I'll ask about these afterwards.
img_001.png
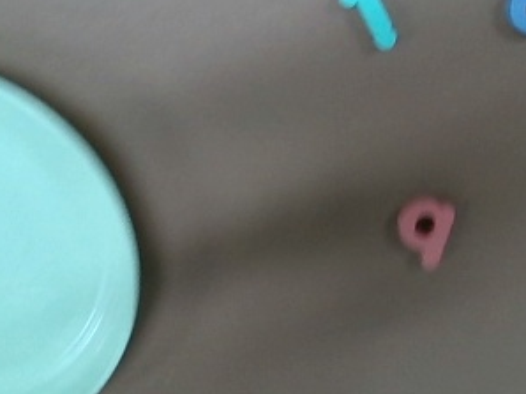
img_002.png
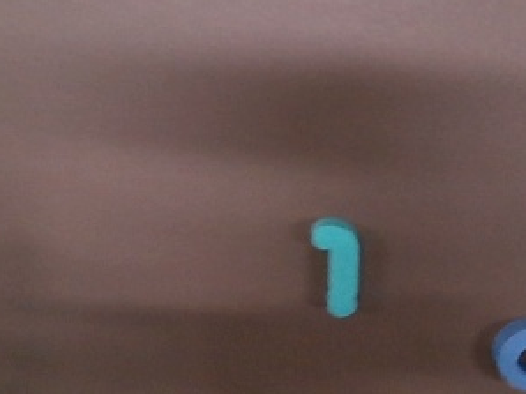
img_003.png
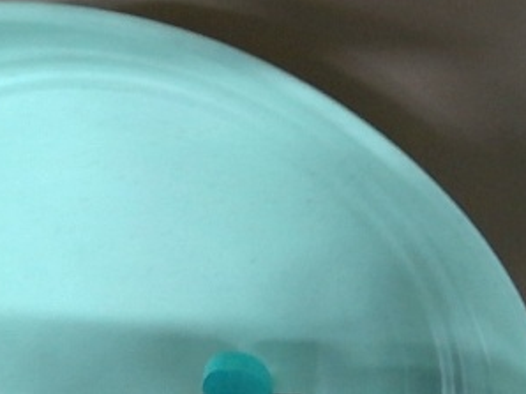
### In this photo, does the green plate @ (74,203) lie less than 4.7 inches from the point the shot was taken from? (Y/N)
N

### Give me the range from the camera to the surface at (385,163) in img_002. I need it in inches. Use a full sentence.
Seen from the camera, the surface at (385,163) in img_002 lies at a depth of 8.7 inches.

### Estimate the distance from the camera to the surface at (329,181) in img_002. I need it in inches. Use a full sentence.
From the look of it, the surface at (329,181) in img_002 is 8.8 inches from the camera.

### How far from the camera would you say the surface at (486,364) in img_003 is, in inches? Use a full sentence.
The surface at (486,364) in img_003 appears at a camera distance of 5.5 inches.

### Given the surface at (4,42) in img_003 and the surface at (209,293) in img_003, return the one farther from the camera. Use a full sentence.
Ranking the surface at (4,42) in img_003 and the surface at (209,293) in img_003 by depth, the farther comes out as the surface at (209,293) in img_003.

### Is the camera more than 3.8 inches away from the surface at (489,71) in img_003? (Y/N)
Y

